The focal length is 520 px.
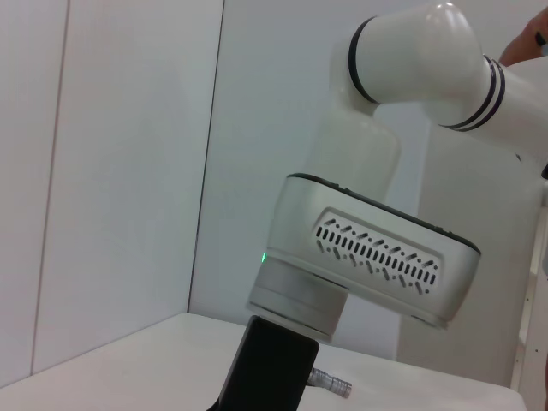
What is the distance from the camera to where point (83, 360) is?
27.66 inches

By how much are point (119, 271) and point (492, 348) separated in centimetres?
144.5

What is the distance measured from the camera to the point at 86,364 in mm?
692

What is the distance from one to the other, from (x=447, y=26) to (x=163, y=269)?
67.1 centimetres

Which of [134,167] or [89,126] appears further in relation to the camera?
[134,167]

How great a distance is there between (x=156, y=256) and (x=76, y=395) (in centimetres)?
29.6

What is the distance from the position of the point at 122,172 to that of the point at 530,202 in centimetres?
142.4

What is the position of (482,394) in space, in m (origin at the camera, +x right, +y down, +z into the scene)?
(0.313, 0.273, 0.771)

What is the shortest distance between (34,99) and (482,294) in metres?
1.589

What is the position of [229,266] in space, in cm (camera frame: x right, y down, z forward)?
(-7.5, 11.2, 98.8)

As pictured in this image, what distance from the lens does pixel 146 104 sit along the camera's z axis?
0.783 meters

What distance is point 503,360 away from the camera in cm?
176.5

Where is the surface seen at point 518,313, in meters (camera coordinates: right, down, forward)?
(0.827, 0.351, 1.743)

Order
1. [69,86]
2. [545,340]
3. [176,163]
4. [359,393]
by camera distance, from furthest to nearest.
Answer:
[545,340] > [176,163] > [359,393] > [69,86]

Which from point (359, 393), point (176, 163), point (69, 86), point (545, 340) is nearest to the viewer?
point (69, 86)

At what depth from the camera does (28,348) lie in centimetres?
61.6

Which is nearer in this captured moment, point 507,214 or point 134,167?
point 134,167

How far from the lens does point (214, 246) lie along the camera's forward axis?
0.996 m

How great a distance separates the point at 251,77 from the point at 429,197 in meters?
0.994

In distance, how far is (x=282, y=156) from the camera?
37.90 inches

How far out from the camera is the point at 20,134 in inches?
22.01

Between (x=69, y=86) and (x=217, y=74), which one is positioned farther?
(x=217, y=74)

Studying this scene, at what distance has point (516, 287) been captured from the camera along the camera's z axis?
173.8 centimetres
